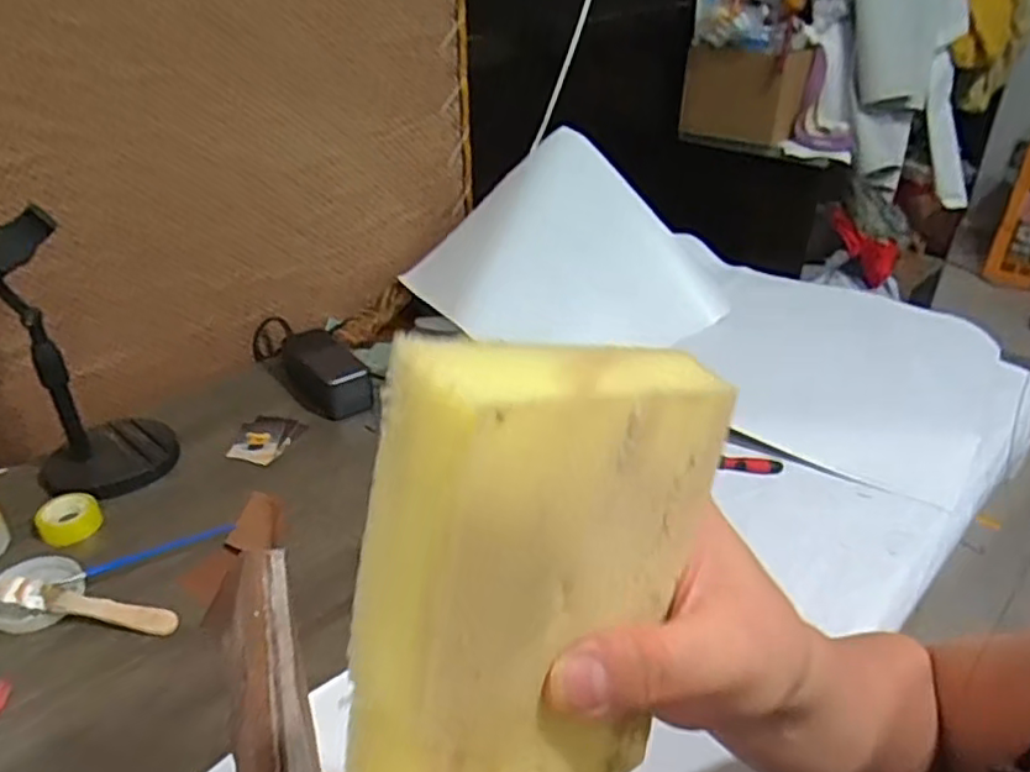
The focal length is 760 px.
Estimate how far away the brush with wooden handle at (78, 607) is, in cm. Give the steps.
Edge pixels: (4, 588), (177, 628)
Real size: about 13.9 cm
Size in pixels = sqrt((177 - 4)^2 + (628 - 588)^2) = 178 px
Distance = focal length * real size / size in pixels = 760 * 13.9 / 178 = 59.3 cm
